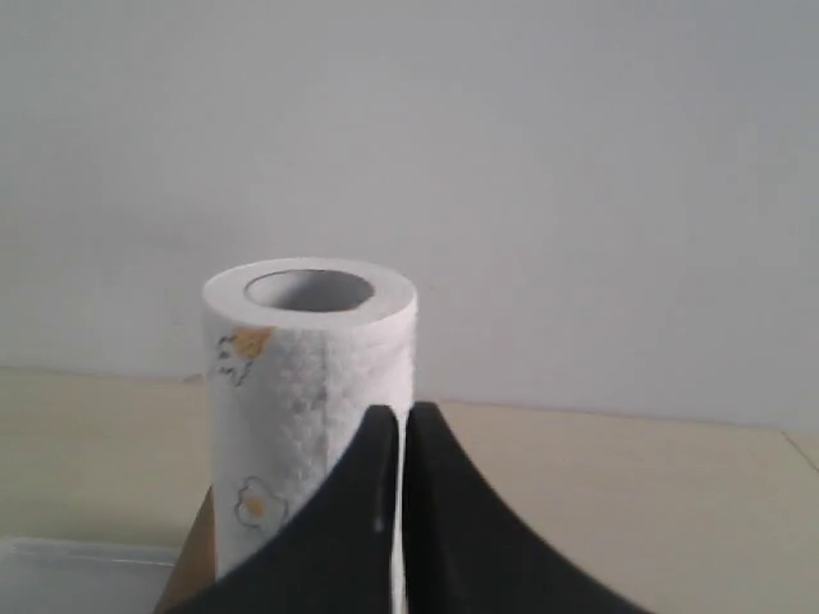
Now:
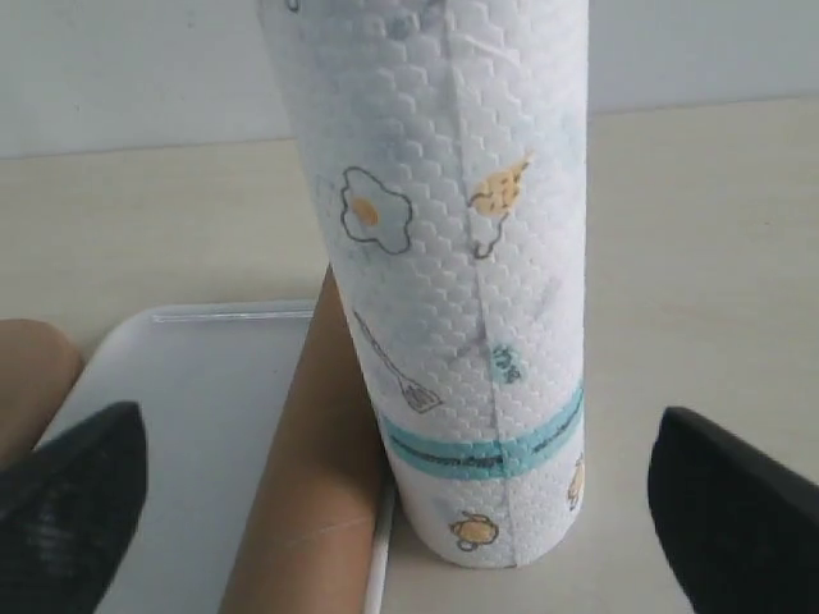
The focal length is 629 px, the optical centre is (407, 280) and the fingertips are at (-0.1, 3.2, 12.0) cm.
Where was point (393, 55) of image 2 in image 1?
[293, 421]
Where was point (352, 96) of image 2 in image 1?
[262, 437]
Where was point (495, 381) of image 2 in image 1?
out of view
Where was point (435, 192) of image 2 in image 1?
[306, 500]
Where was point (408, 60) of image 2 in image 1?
[301, 424]
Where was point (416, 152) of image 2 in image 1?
[297, 475]
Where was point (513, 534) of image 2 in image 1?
out of view
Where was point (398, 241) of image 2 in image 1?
[274, 529]
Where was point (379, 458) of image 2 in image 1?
out of view
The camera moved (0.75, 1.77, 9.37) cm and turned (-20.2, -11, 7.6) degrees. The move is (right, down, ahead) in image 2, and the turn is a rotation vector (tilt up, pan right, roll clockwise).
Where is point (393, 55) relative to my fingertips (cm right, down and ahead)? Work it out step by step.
Match in image 1: (293, 421)
Lens distortion: small
Corrected for the turn = (293, 421) rotated by (20.2, 11, -7.6) degrees = (421, 201)
Shift in y = 201 − 55 = 146 px
Pixels from centre = 201 − 280 = -79 px
Depth = (focal length × move down − pixels from centre × move ahead) ÷ shift = (629 × 1.77 − (-79) × 9.37) ÷ 146 = (1113.33 − (-740.23)) ÷ 146 = 1853.56 ÷ 146 = 12.7 cm
Right of the camera = (x − centre x) × depth ÷ focal length = (393 − 407) × 12.7 ÷ 629 = -0.3 cm
Down from the camera = (y − centre y) × depth ÷ focal length = (55 − 280) × 12.7 ÷ 629 = -4.5 cm
Offset = (right, down, depth) − fingertips = (-0.3, -4.5, 12.7) − (-0.1, 3.2, 12.0) = (-0.2, -7.7, 0.7) cm
Is that point where the fingertips would close? no
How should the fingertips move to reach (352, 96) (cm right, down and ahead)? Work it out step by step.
Match in image 1: (262, 437)
Lens distortion: small
Corrected for the turn = (262, 437) rotated by (20.2, 11, -7.6) degrees = (395, 220)
Shift in y = 220 − 96 = 124 px
Pixels from centre = 220 − 280 = -60 px
Depth = (focal length × move down − pixels from centre × move ahead) ÷ shift = (629 × 1.77 − (-60) × 9.37) ÷ 124 = (1113.33 − (-562.2)) ÷ 124 = 1675.53 ÷ 124 = 13.5 cm
Right of the camera = (x − centre x) × depth ÷ focal length = (352 − 407) × 13.5 ÷ 629 = -1.2 cm
Down from the camera = (y − centre y) × depth ÷ focal length = (96 − 280) × 13.5 ÷ 629 = -3.9 cm
Offset = (right, down, depth) − fingertips = (-1.2, -3.9, 13.5) − (-0.1, 3.2, 12.0) = (-1.1, -7.1, 1.5) cm
Is that point where the fingertips would close? no
